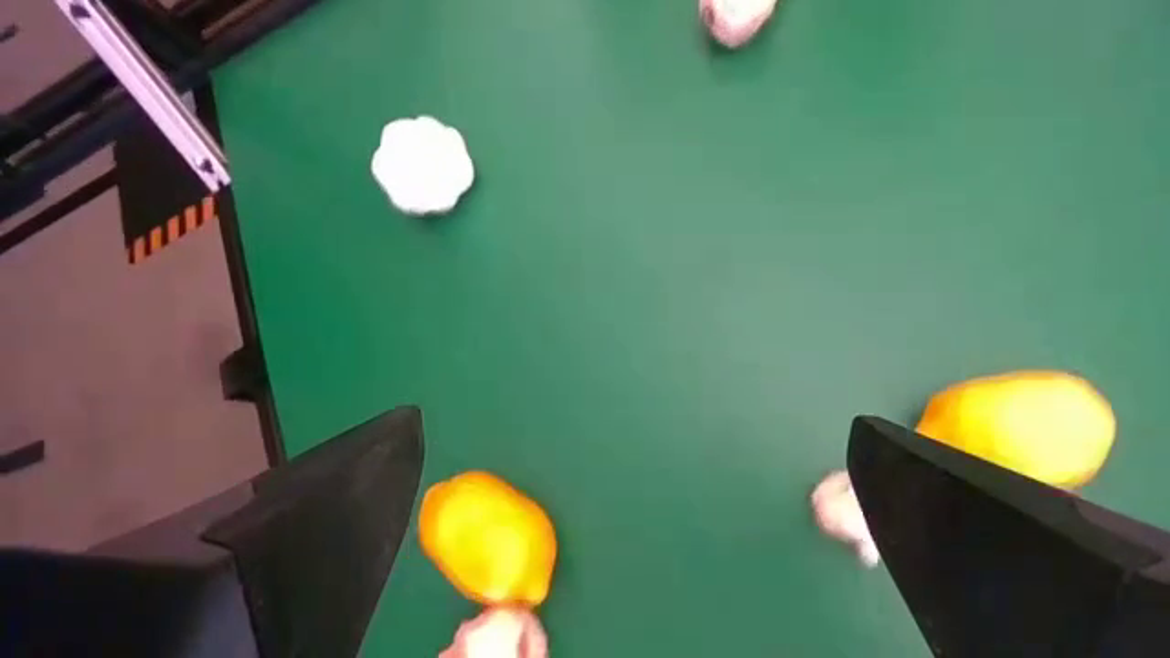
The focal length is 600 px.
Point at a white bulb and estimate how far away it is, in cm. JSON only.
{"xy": [425, 172], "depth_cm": 35.3}
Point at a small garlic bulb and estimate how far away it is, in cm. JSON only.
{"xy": [838, 514], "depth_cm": 25.6}
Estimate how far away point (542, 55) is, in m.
0.396
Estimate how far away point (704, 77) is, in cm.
35.7
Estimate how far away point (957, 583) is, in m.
0.081
